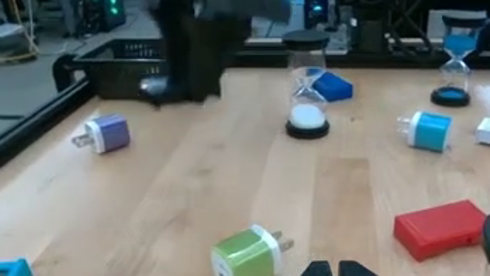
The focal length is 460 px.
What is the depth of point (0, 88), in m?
3.010
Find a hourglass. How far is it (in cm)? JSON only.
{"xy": [463, 27], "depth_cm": 49.4}
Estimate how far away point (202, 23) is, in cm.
34.0
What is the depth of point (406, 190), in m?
0.378
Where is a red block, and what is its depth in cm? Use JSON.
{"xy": [440, 228], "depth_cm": 30.7}
